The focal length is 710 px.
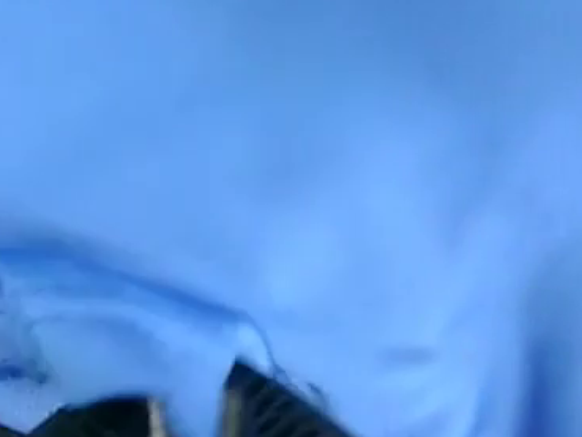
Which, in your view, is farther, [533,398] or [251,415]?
[533,398]

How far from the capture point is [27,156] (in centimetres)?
12.4

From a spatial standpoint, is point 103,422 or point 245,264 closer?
point 103,422

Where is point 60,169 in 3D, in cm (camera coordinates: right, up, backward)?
(-4.1, 0.9, -12.5)

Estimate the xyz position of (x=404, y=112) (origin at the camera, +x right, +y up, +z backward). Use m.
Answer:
(0.020, 0.019, -0.132)

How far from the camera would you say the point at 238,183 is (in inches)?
5.11

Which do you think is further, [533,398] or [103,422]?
[533,398]

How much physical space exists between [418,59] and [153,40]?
4.6cm

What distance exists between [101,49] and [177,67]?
1.3 centimetres

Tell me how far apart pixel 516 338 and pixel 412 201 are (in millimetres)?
37

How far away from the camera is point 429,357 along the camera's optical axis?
0.144 meters

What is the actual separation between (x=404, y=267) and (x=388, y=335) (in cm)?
1.4

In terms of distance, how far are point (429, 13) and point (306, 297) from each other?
54 millimetres

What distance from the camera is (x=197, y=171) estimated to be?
0.129 metres

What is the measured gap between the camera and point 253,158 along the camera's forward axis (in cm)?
12.9

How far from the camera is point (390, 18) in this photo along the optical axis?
12.8 centimetres

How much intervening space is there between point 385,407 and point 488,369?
0.073 ft

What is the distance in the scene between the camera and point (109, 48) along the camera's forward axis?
0.403ft

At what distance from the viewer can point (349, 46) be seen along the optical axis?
0.420ft

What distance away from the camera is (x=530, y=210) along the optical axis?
0.140 metres

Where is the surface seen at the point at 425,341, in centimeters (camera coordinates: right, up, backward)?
(2.6, -2.4, -14.3)
